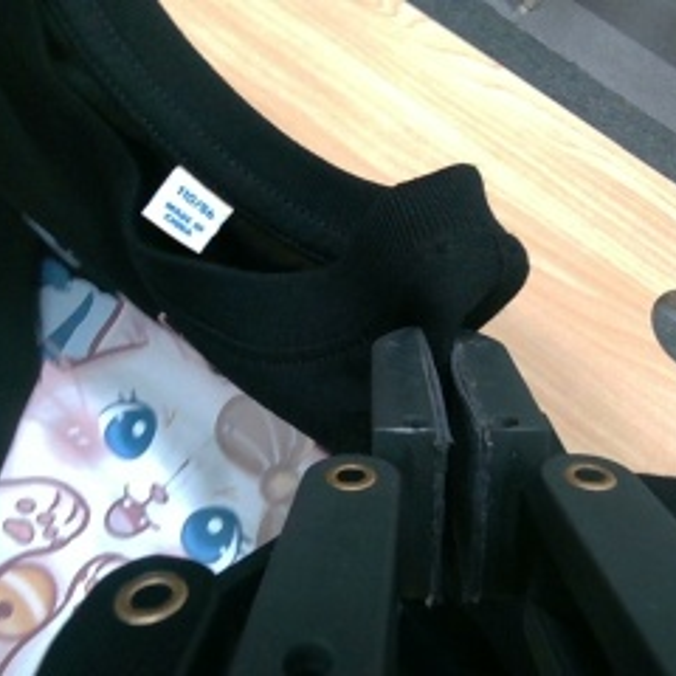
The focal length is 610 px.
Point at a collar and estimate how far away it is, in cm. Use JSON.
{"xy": [432, 207], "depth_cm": 9.8}
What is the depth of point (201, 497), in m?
0.227
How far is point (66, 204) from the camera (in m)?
0.134
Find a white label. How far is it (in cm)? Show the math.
Location: (190, 209)
Edge pixels: (161, 189), (216, 233)
Size in the image = √((216 − 161)² + (233 − 189)²) = 70 px
Real size ≈ 1.4 cm
Distance = focal length × real size / size in the image = 610 × 1.4 / 70 = 12.2 cm
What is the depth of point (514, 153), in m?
0.342
